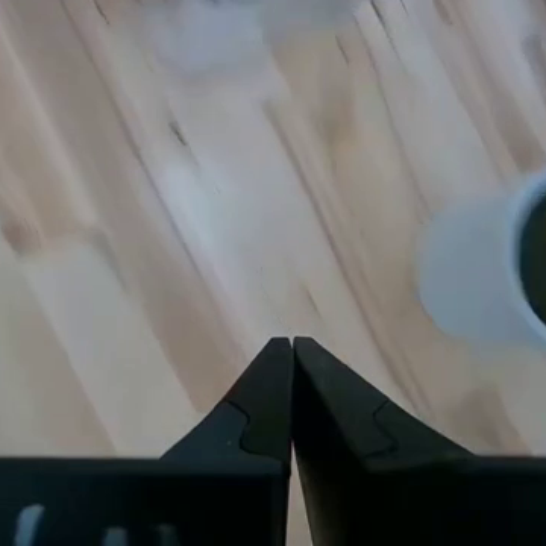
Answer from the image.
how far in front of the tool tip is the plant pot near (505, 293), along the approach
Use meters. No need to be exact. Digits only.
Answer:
0.12
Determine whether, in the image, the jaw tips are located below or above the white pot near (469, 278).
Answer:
below
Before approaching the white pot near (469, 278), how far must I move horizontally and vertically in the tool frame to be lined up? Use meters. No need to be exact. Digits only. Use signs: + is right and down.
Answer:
[0.11, 0.04]
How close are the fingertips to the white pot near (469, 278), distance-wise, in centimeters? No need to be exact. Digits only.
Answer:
19
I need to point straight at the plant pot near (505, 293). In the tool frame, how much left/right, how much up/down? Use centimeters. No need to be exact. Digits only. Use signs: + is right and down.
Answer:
[12, 4]
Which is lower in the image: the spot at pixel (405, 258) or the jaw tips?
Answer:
the jaw tips
